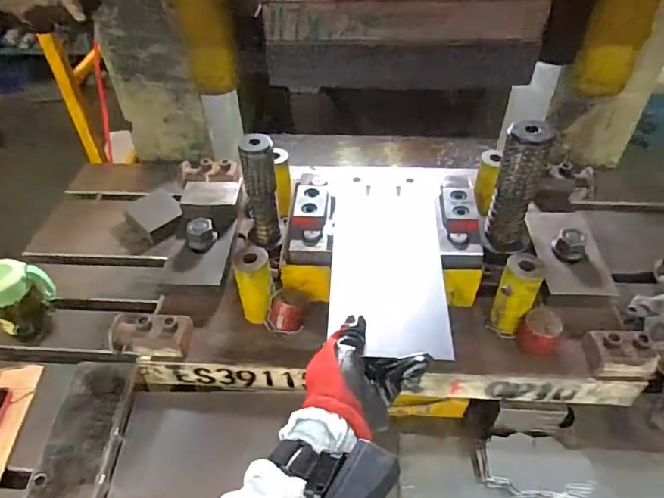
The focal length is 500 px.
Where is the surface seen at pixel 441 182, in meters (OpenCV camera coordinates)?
(0.143, -0.087, 0.666)

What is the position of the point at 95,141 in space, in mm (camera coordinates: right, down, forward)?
(-593, -266, 1257)

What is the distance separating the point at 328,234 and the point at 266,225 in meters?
0.097

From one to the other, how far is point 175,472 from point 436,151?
1.159 meters

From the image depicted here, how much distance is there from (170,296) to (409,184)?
0.346 metres

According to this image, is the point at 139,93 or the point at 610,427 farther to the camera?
the point at 139,93

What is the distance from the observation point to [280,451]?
368 millimetres

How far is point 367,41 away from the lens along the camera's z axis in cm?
41.3

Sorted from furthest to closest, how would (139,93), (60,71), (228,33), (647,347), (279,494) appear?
(60,71) > (139,93) > (647,347) > (228,33) > (279,494)

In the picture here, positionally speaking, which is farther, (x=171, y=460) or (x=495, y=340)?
(x=495, y=340)

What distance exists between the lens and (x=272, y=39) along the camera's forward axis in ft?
1.374

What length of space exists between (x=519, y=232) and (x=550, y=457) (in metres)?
0.271

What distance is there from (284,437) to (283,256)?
264 mm

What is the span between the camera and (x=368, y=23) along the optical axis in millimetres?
403

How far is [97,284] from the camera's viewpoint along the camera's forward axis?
31.56 inches

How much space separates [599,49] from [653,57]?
27.03 inches

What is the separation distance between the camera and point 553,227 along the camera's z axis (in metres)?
0.696

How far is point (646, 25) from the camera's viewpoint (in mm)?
356

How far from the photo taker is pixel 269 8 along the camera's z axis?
401 millimetres

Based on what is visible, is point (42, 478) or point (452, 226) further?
point (452, 226)

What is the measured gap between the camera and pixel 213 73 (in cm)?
38.2

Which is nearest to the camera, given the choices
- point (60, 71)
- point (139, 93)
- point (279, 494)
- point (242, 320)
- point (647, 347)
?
point (279, 494)

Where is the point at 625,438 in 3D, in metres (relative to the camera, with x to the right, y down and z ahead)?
(0.374, 0.243, 0.643)
